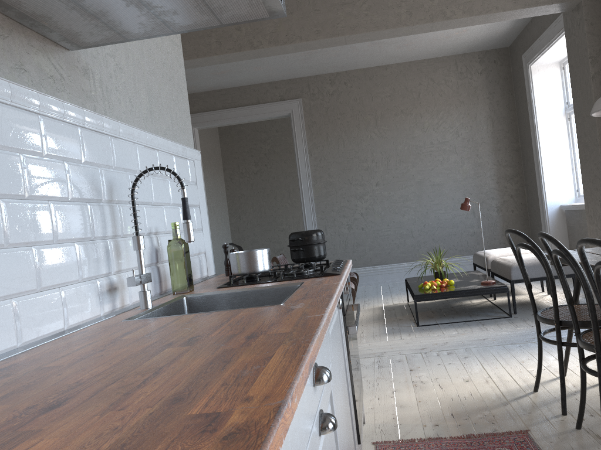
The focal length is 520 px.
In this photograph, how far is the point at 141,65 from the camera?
2.23 metres

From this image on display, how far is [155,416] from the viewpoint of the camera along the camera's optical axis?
25.4 inches

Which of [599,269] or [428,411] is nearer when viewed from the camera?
[599,269]

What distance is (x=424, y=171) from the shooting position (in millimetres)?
7834

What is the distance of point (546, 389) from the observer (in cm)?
287

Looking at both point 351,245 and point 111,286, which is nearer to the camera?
point 111,286

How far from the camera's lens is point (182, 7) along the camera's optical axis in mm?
1456

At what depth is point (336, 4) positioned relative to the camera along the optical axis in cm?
489

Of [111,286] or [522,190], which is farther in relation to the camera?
[522,190]

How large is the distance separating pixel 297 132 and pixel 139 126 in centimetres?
593

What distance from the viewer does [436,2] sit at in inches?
189

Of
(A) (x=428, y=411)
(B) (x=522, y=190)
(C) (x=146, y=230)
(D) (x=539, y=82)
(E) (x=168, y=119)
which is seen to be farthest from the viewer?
(B) (x=522, y=190)

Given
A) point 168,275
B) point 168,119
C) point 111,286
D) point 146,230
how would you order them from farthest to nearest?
point 168,119
point 168,275
point 146,230
point 111,286

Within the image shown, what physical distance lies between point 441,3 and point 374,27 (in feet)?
2.11

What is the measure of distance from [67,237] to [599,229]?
4757 mm

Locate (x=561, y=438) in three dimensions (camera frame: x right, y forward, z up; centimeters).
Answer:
(104, 227, -93)

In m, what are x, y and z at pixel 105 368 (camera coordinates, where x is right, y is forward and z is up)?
(-0.39, 0.94, -0.26)

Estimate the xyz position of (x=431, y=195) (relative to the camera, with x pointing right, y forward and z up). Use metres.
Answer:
(1.64, 7.83, 0.44)

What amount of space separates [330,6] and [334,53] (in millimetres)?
2133

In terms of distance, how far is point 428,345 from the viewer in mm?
4057

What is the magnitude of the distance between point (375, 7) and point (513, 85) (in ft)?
12.0

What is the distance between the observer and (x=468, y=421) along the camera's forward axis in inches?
101

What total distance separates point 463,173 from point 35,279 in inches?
280
